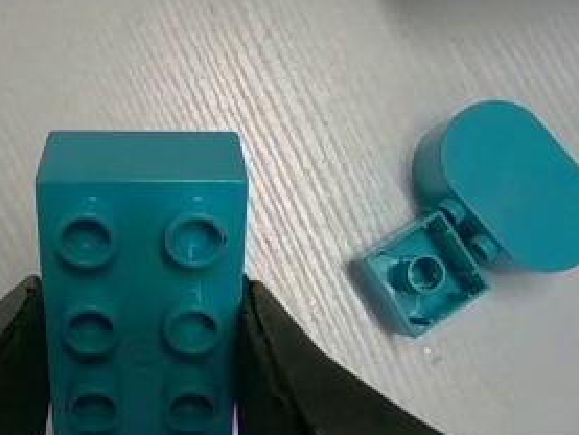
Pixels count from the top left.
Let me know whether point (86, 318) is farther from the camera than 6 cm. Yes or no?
Yes.
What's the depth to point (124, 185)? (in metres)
About 0.119 m.
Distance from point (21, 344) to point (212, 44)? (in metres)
About 0.209 m.
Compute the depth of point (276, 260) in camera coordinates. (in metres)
About 0.299 m.
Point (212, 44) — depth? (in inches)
About 11.9 in.
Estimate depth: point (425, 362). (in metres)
About 0.304 m.
